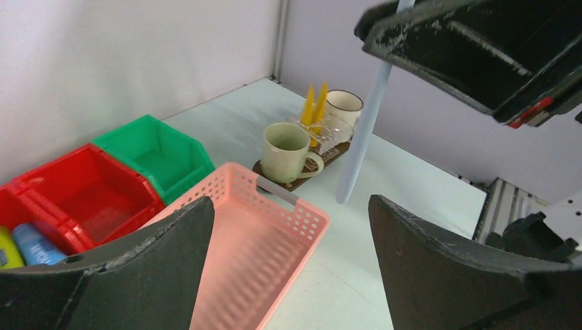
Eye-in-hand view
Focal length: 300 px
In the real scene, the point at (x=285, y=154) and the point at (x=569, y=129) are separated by 0.60 metres, point to point.
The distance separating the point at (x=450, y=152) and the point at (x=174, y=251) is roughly 0.83 metres.
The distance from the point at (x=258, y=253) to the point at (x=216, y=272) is 0.07 metres.
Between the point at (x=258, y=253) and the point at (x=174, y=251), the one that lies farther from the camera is the point at (x=258, y=253).
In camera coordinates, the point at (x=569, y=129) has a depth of 0.61 metres.
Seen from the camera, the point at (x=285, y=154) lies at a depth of 0.52 metres.
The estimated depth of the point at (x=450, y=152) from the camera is 0.79 metres.
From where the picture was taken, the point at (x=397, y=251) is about 0.11 metres away.
